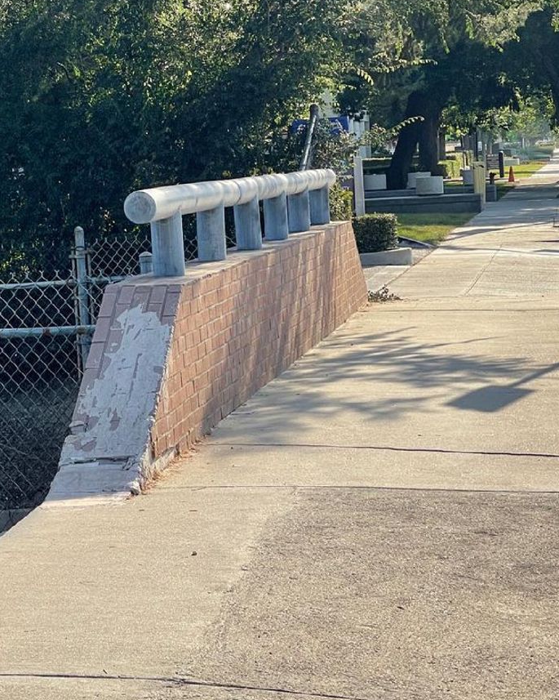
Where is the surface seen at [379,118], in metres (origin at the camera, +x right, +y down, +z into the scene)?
(3.52, -8.15, 52.67)

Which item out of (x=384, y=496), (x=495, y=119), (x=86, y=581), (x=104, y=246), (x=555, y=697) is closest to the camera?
(x=555, y=697)

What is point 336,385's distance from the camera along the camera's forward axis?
31.7 ft

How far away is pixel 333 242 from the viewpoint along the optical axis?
12964mm

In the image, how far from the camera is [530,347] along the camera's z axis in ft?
36.8

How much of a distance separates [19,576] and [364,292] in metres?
9.57

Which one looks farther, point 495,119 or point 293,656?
point 495,119

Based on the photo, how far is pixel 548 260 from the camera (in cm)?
2065

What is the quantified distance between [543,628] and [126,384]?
9.73ft

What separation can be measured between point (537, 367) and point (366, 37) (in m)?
8.12

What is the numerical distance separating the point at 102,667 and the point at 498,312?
9781 millimetres

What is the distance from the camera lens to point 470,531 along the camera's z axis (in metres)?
6.18

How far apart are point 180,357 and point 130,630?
9.59 feet

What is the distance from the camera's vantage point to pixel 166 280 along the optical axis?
316 inches

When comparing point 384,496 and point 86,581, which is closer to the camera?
point 86,581

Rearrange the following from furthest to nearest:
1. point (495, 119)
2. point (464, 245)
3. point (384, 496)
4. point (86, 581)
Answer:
point (495, 119) → point (464, 245) → point (384, 496) → point (86, 581)

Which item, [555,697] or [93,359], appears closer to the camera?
[555,697]

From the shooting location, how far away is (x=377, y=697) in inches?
175

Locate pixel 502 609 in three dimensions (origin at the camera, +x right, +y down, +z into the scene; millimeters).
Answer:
(763, 890, 5243)

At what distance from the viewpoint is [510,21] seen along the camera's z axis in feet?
64.5

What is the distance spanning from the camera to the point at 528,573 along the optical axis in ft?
18.5

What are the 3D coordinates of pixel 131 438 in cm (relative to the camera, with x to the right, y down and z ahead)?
(-71, 42, 721)

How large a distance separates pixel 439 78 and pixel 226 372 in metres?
36.3
